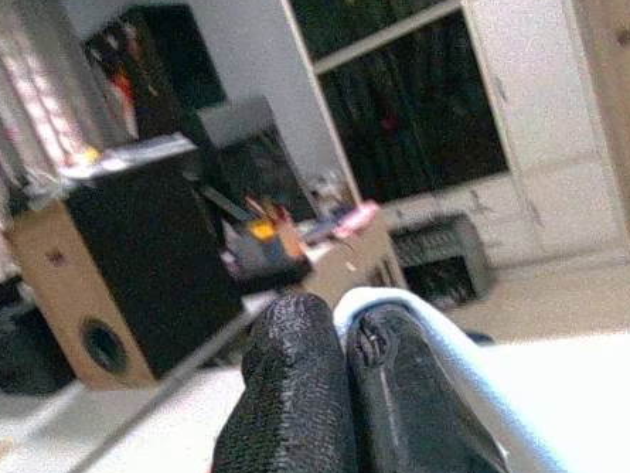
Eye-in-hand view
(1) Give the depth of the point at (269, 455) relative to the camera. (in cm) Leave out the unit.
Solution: 5.8
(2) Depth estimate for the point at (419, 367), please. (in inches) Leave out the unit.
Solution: 2.8
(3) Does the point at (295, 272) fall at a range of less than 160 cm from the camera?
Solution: yes
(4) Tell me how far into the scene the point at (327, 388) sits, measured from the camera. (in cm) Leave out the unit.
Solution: 6.7
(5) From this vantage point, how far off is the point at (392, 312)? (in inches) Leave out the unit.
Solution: 3.4
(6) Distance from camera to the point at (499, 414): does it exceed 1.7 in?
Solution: yes
